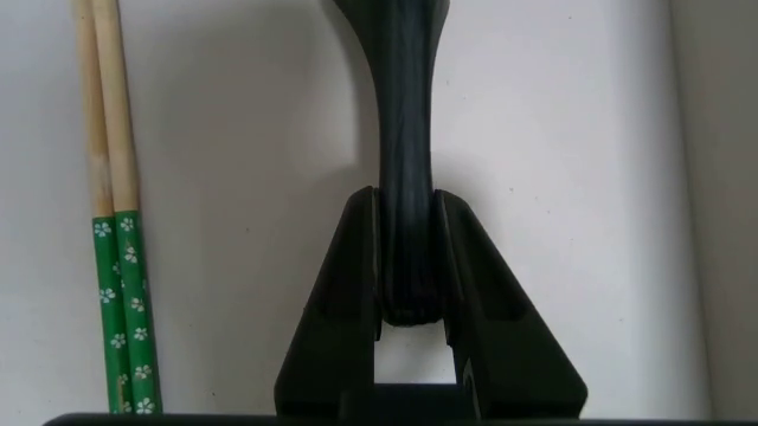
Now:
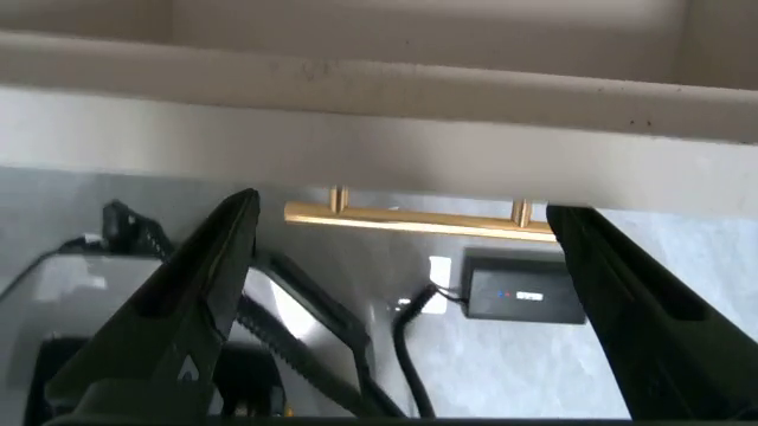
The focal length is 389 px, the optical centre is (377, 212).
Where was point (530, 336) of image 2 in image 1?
out of view
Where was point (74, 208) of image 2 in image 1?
out of view
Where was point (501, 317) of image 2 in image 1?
out of view
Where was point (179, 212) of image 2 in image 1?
out of view
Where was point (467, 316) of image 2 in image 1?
out of view
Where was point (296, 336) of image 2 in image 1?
out of view
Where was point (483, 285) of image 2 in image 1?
out of view
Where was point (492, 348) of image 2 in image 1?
out of view
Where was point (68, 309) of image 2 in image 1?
out of view
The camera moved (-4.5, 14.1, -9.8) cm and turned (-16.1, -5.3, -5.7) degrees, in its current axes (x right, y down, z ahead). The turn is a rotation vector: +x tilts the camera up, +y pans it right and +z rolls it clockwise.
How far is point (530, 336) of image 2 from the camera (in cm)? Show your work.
Match in image 1: out of view, so can't triangulate
Estimated depth ≈ 70.0 cm
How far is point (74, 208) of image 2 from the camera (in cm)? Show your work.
Match in image 1: out of view, so can't triangulate
Estimated depth ≈ 66.4 cm
